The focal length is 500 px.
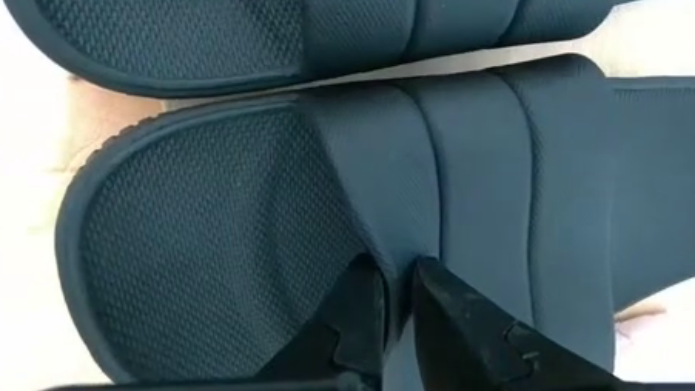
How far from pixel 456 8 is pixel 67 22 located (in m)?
0.083

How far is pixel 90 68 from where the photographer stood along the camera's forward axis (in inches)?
3.85

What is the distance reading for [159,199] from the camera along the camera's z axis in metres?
0.109

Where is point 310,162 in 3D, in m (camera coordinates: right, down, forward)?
(-0.009, -0.008, 0.116)

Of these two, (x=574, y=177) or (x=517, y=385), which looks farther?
(x=574, y=177)

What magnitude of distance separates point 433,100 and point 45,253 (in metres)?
0.134

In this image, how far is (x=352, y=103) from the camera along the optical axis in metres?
0.116

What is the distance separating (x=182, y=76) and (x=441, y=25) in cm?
6.0

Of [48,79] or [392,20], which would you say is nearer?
[392,20]

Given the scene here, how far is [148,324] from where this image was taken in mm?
111

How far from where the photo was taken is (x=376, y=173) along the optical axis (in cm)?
11.2

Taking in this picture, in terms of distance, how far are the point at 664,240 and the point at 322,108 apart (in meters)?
0.135

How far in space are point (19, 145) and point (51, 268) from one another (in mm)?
41

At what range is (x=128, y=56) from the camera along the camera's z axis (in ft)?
0.328

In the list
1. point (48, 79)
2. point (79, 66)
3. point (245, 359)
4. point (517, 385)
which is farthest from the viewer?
point (48, 79)

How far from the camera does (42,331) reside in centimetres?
16.8

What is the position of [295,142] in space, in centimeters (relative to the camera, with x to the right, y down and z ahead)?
(-1.2, -1.2, 11.6)

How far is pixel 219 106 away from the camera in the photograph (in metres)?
0.111

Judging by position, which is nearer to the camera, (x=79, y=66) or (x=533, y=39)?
(x=79, y=66)

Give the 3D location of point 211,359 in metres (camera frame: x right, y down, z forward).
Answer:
(-0.032, 0.038, 0.118)

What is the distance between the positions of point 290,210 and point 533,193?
64 millimetres

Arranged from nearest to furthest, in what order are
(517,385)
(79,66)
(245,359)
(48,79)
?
(517,385), (79,66), (245,359), (48,79)

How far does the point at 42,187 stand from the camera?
160 mm
